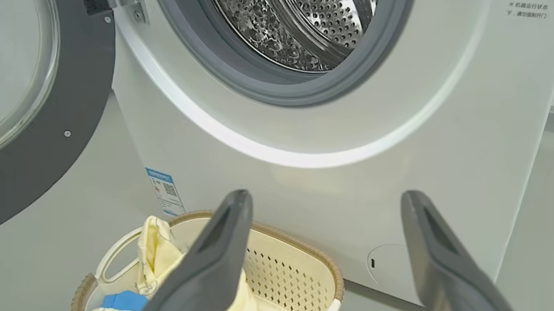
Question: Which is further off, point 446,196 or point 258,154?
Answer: Point 258,154

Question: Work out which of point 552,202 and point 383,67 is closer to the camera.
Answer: Point 383,67

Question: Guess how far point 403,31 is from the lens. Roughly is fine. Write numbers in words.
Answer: Thirty-six centimetres

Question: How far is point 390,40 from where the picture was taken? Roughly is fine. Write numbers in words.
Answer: Thirty-seven centimetres

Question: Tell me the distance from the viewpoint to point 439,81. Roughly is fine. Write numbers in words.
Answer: Thirty-six centimetres

